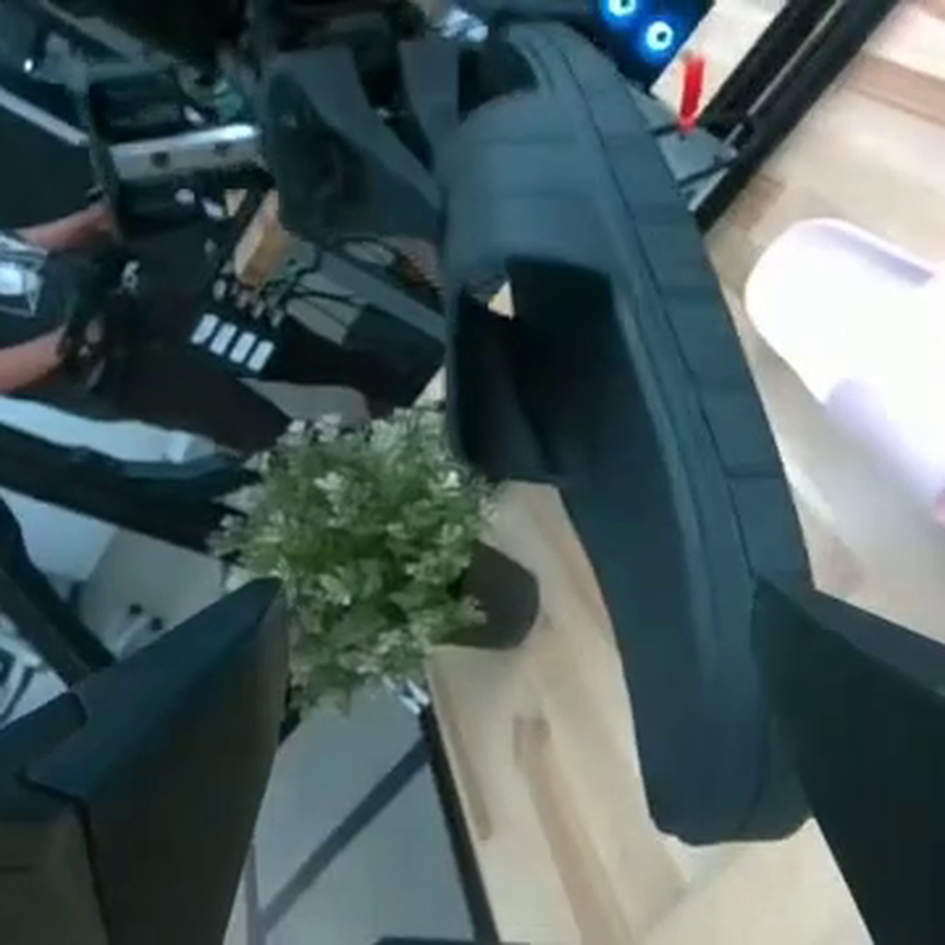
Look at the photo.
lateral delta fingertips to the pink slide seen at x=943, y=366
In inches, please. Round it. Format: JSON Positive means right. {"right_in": 8}
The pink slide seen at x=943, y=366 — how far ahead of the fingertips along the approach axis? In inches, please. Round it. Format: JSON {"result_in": 11}
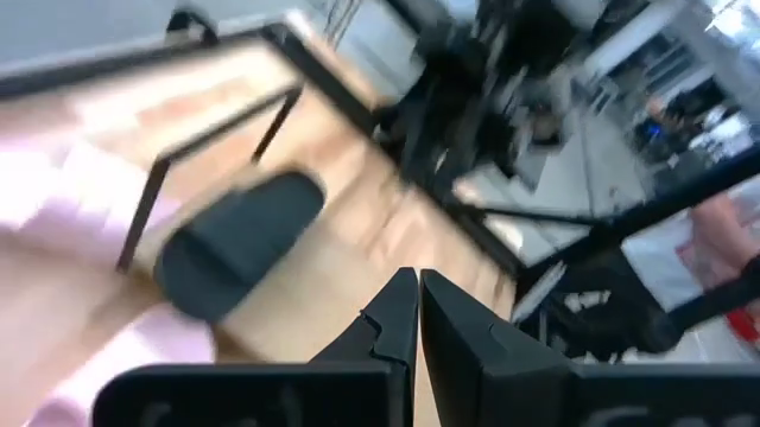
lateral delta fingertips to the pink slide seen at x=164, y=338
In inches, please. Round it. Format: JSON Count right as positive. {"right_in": -8}
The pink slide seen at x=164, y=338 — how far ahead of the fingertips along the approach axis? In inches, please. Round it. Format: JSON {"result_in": 8}
